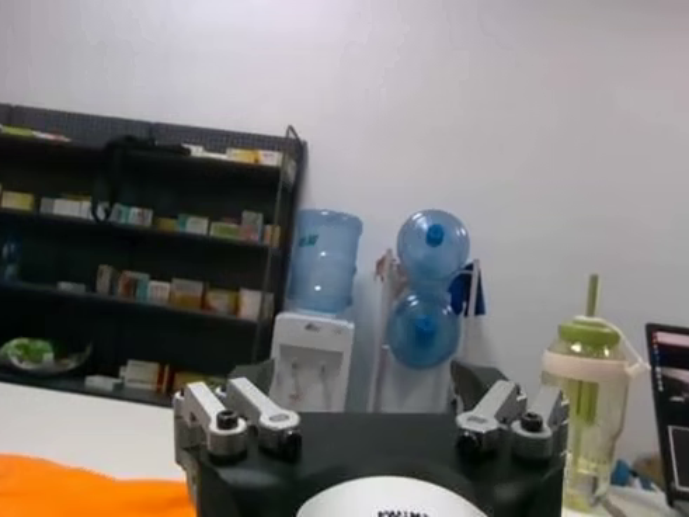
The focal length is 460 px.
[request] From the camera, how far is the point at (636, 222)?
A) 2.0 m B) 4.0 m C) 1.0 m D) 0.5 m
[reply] A
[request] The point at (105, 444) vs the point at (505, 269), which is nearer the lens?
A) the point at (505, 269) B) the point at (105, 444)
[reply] B
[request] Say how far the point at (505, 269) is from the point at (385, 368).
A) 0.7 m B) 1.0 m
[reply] A
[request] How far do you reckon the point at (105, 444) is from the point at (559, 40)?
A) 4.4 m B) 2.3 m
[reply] B
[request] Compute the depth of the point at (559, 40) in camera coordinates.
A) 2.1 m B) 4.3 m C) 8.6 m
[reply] A
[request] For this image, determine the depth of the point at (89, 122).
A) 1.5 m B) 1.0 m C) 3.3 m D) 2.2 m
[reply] D
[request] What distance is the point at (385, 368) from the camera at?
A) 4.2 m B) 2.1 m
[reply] B
